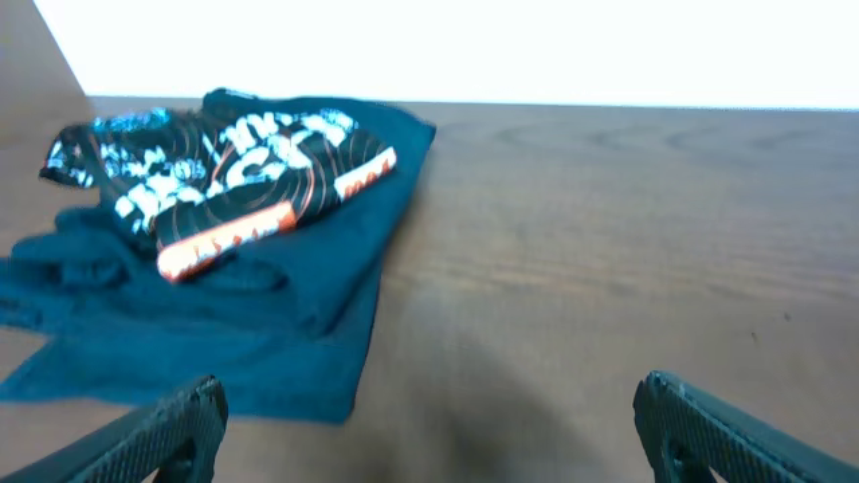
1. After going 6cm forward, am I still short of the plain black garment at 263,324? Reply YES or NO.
YES.
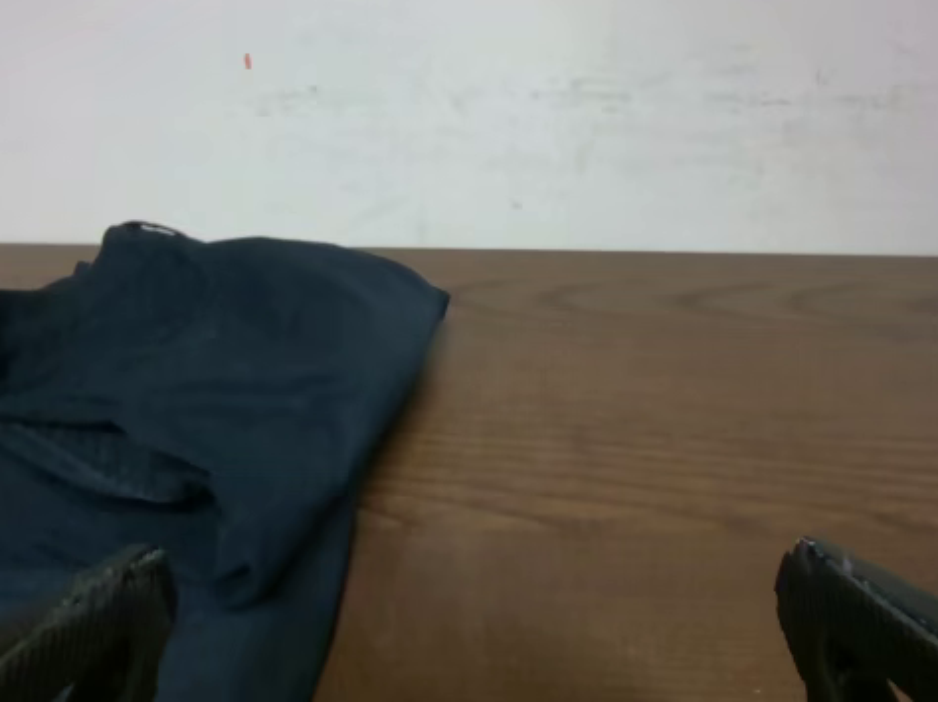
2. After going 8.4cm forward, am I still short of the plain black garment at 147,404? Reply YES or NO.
YES.
